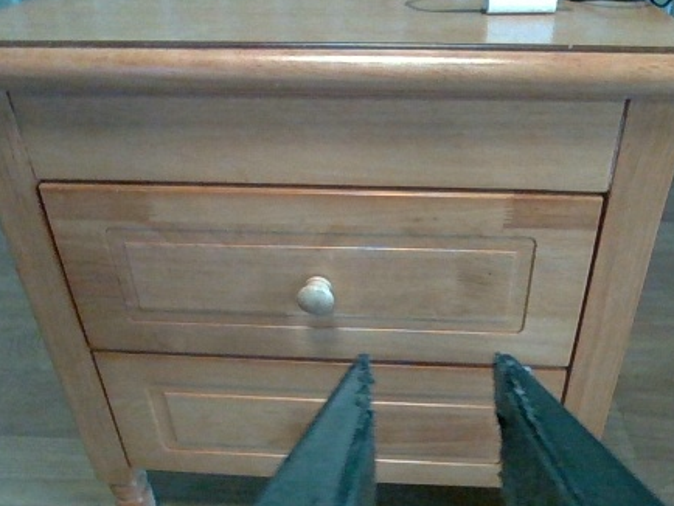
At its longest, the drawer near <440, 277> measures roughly 36.6 centimetres.
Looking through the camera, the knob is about 41.6 centimetres away.
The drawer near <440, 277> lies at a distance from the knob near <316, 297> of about 8.6 centimetres.
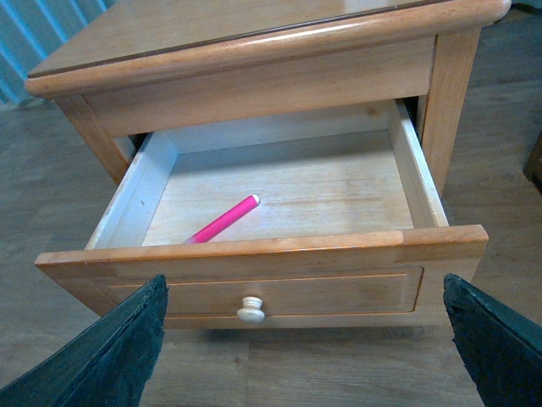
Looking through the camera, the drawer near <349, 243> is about 24.5 centimetres away.
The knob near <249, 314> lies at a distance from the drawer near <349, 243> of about 11.3 centimetres.
